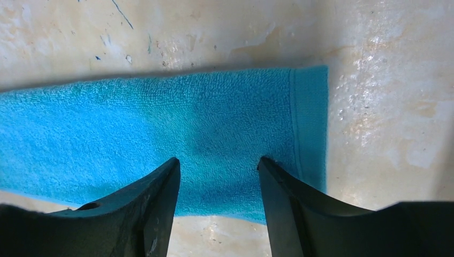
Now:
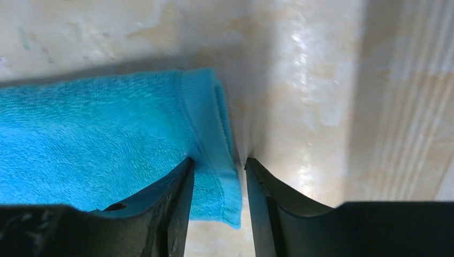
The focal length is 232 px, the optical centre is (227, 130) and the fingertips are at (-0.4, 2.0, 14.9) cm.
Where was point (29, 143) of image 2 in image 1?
[135, 128]
